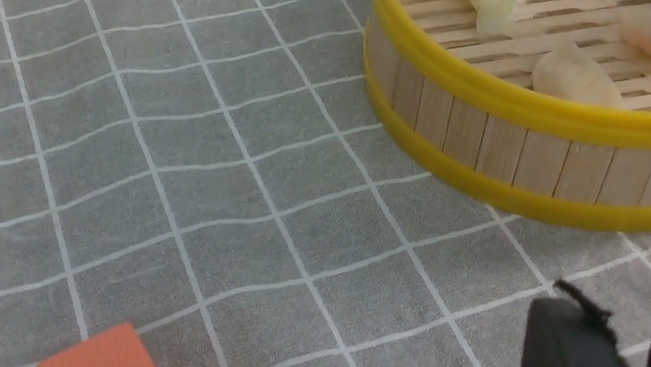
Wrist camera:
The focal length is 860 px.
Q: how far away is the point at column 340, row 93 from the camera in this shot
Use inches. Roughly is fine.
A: 18 in, roughly.
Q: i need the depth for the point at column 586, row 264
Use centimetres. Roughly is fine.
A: The point at column 586, row 264 sits about 39 cm away.
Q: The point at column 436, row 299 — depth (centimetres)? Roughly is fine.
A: That's 37 cm.
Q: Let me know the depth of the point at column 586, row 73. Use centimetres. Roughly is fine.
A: Around 39 cm.
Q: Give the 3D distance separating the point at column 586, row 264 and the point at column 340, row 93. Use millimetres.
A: ~152 mm
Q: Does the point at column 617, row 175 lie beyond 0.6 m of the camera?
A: No
